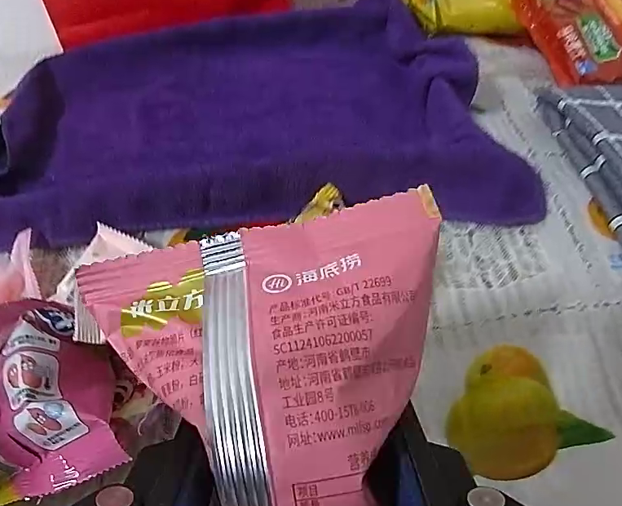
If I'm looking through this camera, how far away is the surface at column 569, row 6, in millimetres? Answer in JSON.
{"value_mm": 340}
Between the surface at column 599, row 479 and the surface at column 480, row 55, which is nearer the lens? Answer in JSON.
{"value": "surface at column 599, row 479"}
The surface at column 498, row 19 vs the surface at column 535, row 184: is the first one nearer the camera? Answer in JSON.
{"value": false}
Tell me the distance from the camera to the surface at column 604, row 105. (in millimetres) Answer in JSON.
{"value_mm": 291}
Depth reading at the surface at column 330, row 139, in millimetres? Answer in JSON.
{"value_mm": 320}
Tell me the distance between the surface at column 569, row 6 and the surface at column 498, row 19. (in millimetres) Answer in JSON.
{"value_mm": 75}
